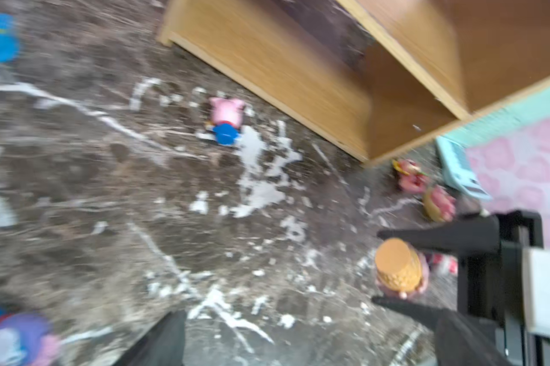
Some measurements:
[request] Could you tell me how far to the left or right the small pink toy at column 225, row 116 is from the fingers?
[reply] Left 9.1 centimetres
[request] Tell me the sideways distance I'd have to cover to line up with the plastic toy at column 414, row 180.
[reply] Right 17.2 centimetres
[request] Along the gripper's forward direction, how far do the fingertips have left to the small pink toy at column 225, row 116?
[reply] 23.0 centimetres
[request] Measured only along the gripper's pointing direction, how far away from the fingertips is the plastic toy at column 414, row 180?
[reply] 35.7 centimetres
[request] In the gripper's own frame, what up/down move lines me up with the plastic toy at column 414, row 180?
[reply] Down 15.6 centimetres
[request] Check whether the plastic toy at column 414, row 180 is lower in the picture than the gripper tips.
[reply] No
